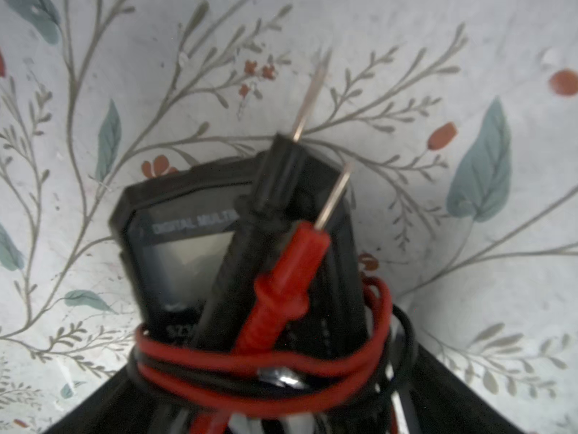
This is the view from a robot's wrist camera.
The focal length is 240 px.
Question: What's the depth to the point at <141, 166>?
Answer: 9.3 centimetres

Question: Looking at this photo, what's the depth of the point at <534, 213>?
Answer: 7.8 centimetres

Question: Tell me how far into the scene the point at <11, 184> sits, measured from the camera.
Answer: 10.3 centimetres

